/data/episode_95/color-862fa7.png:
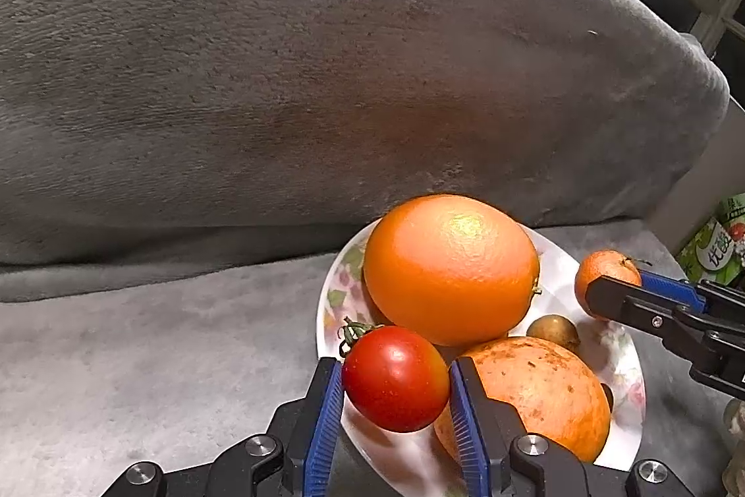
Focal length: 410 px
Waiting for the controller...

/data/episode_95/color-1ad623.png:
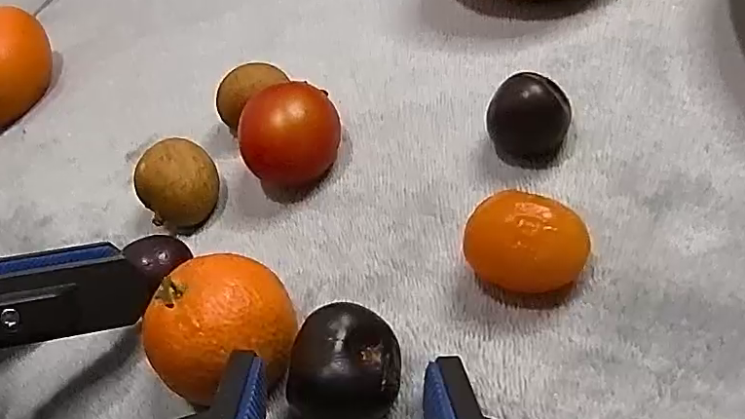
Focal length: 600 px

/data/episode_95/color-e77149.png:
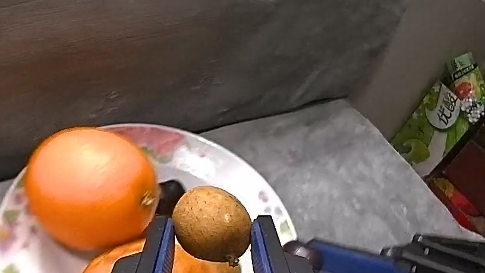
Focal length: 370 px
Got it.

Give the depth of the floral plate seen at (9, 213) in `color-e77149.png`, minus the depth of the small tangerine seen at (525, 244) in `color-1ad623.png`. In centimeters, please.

5.4

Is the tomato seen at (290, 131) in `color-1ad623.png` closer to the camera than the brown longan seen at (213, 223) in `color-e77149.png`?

No.

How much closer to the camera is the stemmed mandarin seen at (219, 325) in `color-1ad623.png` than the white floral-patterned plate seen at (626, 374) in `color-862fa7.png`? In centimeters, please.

7.1

